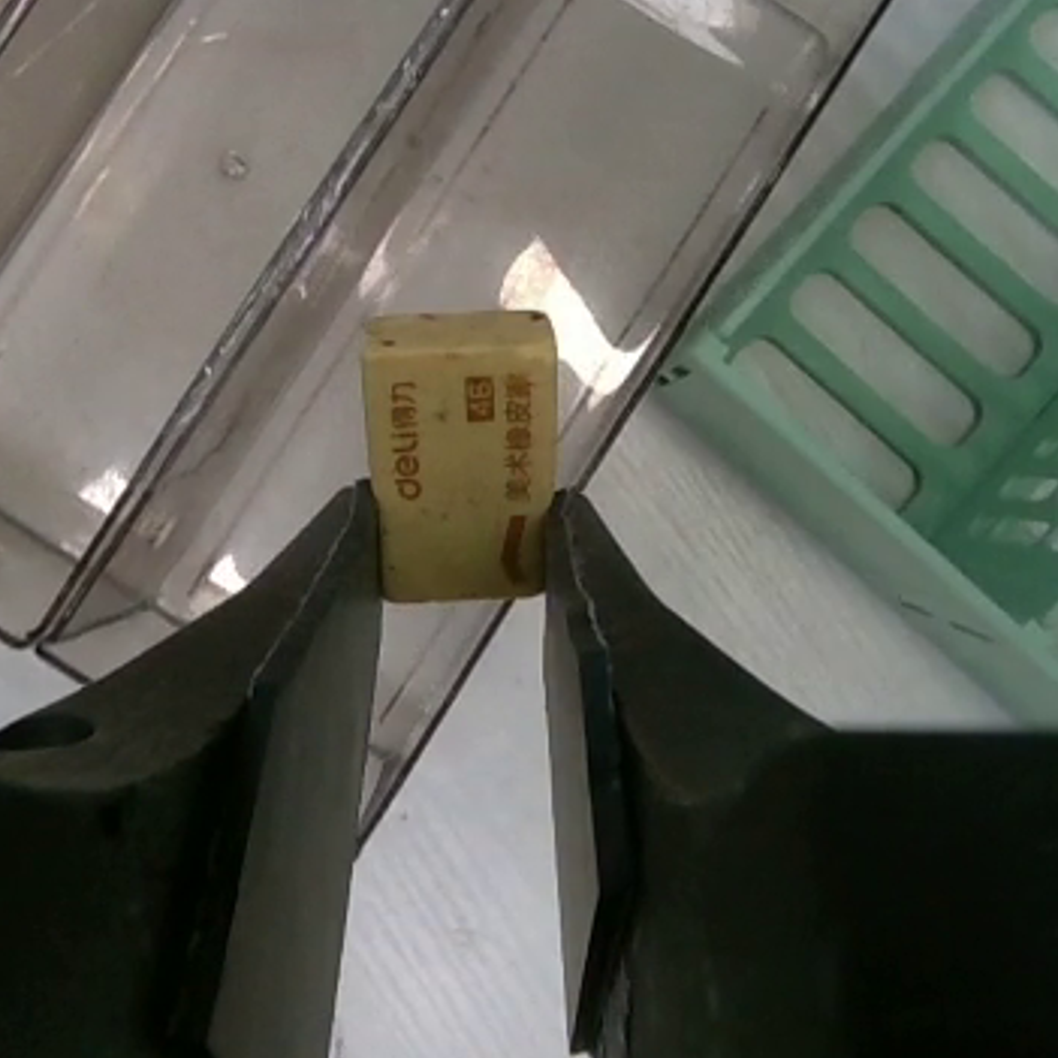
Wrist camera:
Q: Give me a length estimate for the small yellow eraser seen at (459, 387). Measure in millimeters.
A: 35
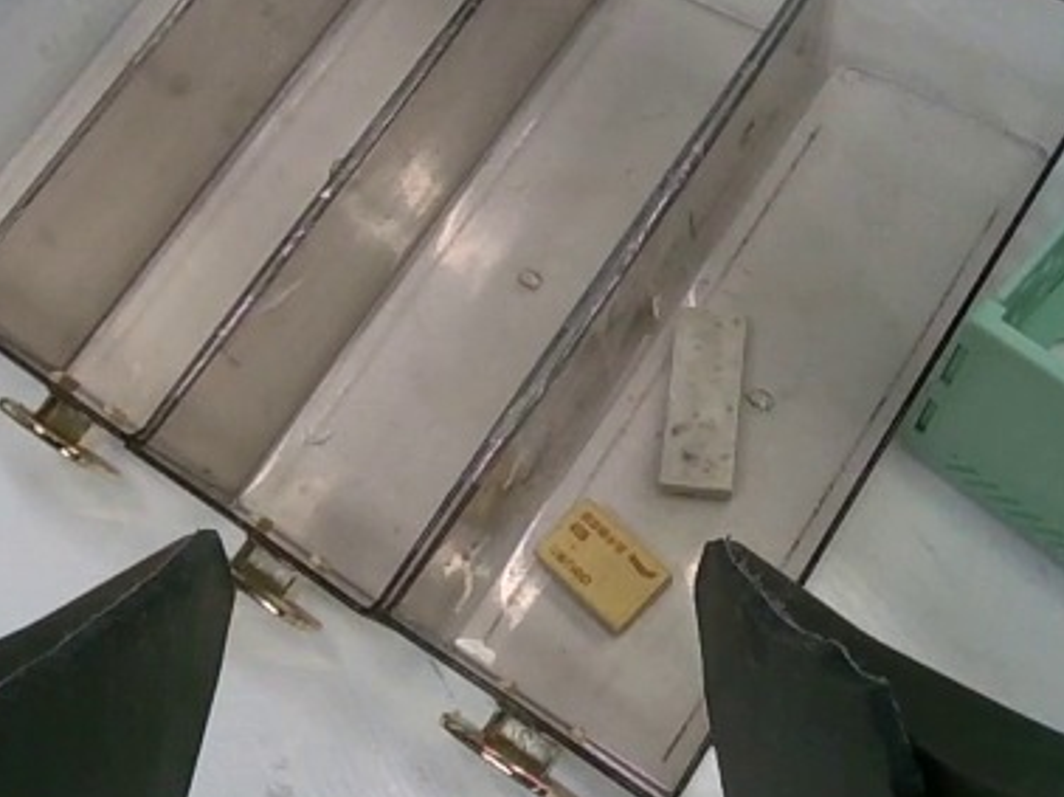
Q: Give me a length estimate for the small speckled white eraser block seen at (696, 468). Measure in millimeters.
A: 54
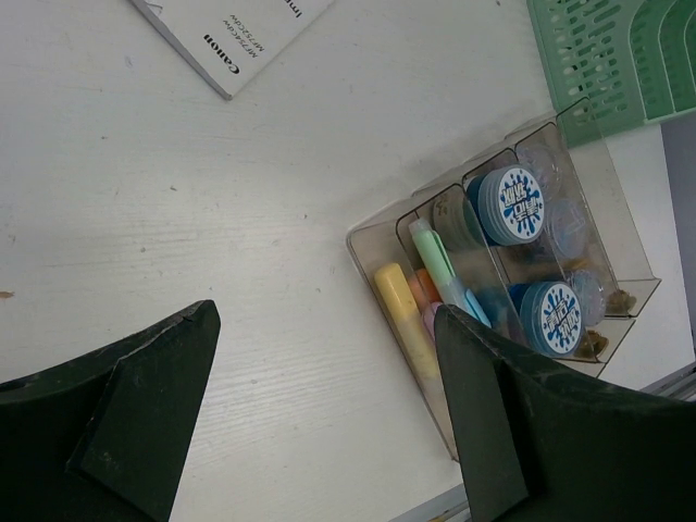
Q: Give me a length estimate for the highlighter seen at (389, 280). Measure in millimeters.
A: 100
